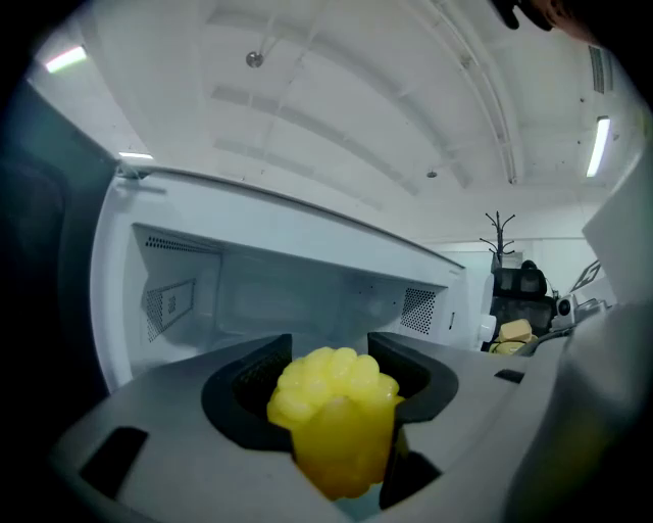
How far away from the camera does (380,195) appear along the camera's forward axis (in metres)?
4.58

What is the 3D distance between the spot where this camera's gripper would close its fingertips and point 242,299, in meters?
0.28

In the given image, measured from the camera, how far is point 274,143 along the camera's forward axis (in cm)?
297.7

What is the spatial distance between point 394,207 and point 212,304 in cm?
561.7

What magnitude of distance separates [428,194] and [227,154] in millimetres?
5665

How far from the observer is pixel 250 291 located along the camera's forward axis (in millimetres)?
317

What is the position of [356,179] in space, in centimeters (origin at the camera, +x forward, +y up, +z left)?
(398.6, 227.7, -80.4)

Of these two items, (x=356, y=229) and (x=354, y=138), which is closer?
(x=356, y=229)

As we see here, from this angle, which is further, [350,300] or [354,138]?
[354,138]

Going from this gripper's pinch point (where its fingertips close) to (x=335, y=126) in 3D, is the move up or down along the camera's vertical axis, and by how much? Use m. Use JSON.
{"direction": "up", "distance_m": 2.680}

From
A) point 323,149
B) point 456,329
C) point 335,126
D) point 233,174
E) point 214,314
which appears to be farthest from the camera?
point 233,174

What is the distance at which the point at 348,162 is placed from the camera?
3.39 meters

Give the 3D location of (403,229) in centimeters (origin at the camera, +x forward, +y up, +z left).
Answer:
(464.9, 101.3, -244.7)

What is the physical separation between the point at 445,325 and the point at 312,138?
376.5 centimetres

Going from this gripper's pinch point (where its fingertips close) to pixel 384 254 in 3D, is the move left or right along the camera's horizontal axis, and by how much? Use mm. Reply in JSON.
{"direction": "right", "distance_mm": 37}

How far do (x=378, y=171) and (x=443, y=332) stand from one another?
417.5 centimetres

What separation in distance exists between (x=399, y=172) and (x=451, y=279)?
4.25 meters

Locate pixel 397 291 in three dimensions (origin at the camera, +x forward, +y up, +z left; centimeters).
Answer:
(23.1, -5.0, -11.1)

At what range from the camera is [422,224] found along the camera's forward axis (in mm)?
4136

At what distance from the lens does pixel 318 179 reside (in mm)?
4158

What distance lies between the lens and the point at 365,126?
7.574ft

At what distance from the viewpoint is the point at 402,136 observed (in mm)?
2299

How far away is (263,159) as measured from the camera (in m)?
3.41

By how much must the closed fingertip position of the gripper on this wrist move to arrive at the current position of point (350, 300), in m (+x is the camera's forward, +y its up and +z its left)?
(0.233, -0.038, -0.044)

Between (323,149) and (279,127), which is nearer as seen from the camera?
(279,127)

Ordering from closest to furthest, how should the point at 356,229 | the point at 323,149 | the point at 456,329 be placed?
the point at 356,229
the point at 456,329
the point at 323,149

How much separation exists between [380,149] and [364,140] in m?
0.41
